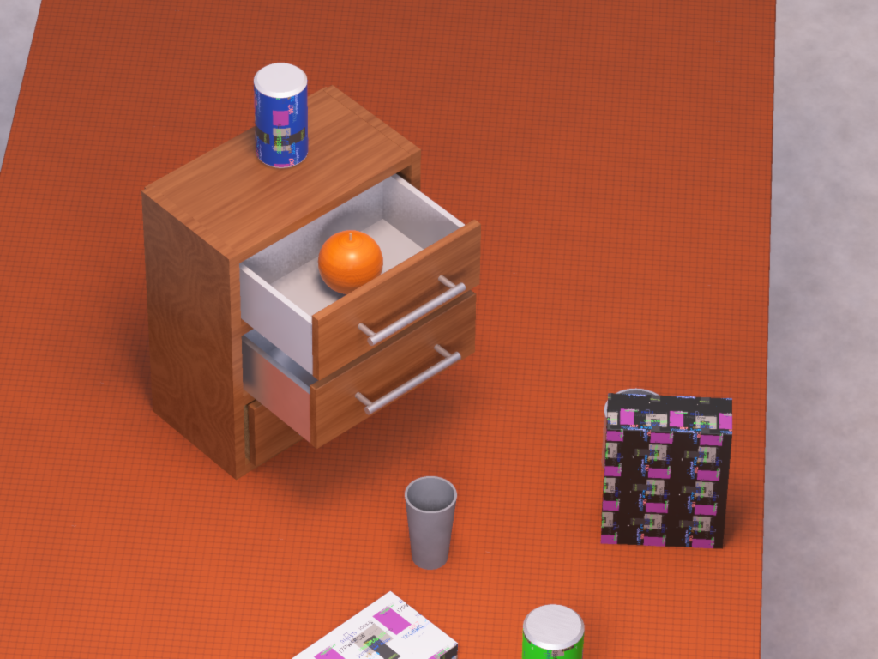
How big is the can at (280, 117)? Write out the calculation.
True size ≈ 13.3 cm
Opposite edges: (280, 63), (280, 167)
Size in pixels = 167 - 63 = 104 px
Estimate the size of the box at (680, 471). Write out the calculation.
True size ≈ 15.5 cm
Opposite edges: (603, 468), (728, 473)
Size in pixels = √((728 - 603)² + (473 - 468)²) = 125 px
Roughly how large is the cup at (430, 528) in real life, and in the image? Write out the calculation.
True size ≈ 12.0 cm
Opposite edges: (430, 476), (430, 569)
Size in pixels = 569 - 476 = 93 px
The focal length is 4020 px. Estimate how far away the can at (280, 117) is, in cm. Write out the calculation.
Depth = focal length · true size / size in pixels = 4020 · 13.3 / 104 = 514.1 cm
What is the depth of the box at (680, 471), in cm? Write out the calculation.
Depth = focal length · true size / size in pixels = 4020 · 15.5 / 125 = 498.5 cm
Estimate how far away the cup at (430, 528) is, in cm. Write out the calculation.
Depth = focal length · true size / size in pixels = 4020 · 12.0 / 93 = 518.7 cm
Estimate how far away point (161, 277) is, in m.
5.062
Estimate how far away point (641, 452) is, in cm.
497.3
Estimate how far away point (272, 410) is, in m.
5.056
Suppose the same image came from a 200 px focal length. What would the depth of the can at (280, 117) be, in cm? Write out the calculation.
Depth = focal length · true size / size in pixels = 200 · 13.3 / 104 = 25.6 cm
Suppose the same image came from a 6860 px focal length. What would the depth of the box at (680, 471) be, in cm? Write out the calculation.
Depth = focal length · true size / size in pixels = 6860 · 15.5 / 125 = 850.6 cm
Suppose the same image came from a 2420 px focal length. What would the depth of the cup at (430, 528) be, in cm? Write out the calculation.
Depth = focal length · true size / size in pixels = 2420 · 12.0 / 93 = 312.3 cm
